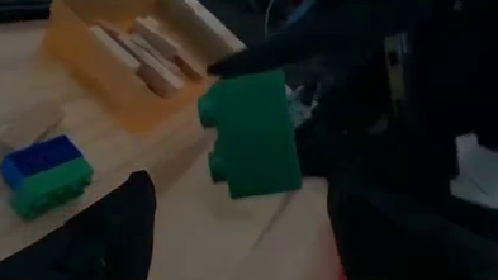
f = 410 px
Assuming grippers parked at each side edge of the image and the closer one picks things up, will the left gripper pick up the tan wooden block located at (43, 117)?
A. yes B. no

A.

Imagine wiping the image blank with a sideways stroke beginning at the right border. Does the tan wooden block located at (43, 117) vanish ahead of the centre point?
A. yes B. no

B.

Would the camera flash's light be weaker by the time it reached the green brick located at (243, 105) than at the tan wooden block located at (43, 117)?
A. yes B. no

B.

